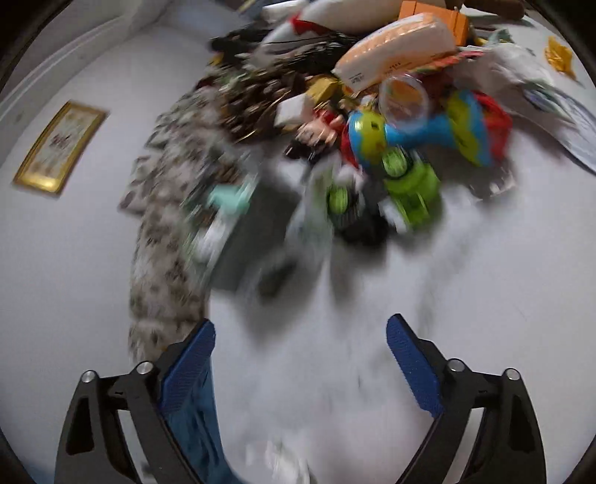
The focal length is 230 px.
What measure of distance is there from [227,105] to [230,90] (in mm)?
35

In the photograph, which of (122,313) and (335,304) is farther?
(122,313)

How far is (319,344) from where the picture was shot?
227mm

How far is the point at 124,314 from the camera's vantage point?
110.5cm

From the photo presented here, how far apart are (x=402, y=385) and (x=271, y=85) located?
0.429 metres

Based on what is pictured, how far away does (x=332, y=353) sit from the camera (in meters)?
0.214

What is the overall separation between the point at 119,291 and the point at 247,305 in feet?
4.402

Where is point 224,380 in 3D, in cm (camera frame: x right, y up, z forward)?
(-13.2, -21.1, 34.2)

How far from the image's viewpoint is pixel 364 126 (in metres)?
0.154

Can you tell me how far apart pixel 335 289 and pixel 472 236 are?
13.9cm

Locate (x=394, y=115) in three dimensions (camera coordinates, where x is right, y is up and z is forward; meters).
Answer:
(0.073, 0.111, 0.142)

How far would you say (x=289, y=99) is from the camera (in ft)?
0.810

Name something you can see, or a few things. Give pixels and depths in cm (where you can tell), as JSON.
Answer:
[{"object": "green toy car", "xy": [410, 190], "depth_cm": 14.6}, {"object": "clear cup", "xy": [404, 97]}, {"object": "orange-white packet", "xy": [395, 48]}, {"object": "white scrap", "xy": [287, 462]}]

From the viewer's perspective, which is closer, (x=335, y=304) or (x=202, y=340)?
(x=202, y=340)

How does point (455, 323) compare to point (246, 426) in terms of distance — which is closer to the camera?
point (455, 323)

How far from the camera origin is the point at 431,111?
125mm

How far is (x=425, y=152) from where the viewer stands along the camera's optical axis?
0.178 m

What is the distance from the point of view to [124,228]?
1238mm
